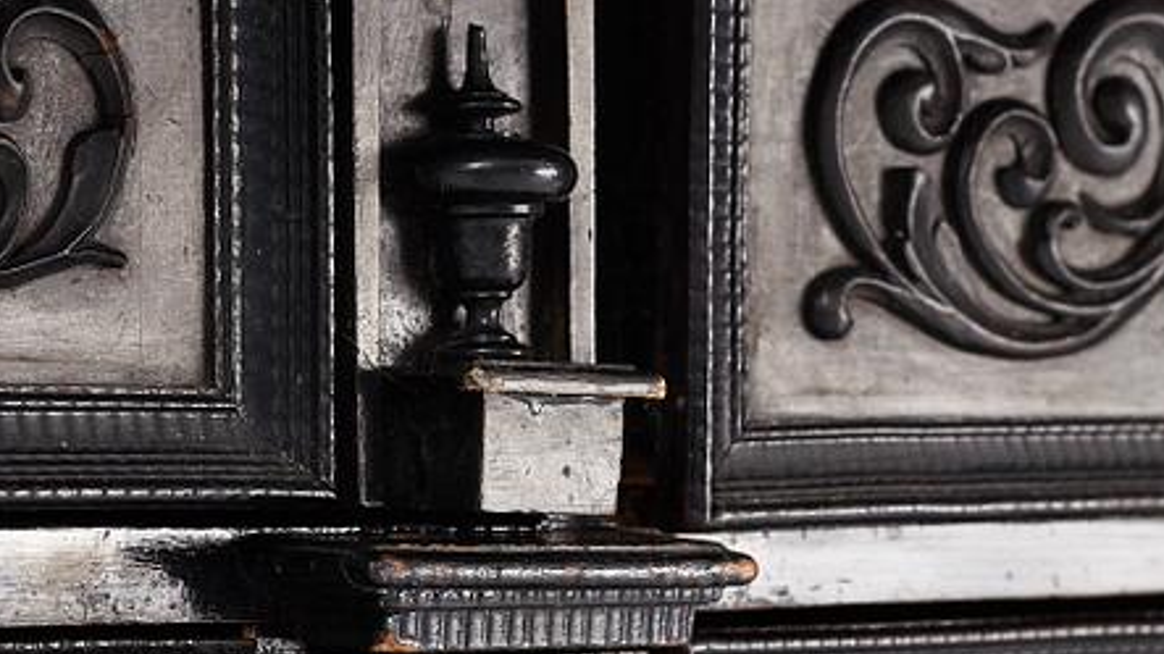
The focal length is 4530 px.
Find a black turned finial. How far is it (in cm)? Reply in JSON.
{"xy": [484, 206], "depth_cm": 84.9}
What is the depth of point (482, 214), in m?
0.851
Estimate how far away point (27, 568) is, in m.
0.837
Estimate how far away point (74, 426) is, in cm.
83.9
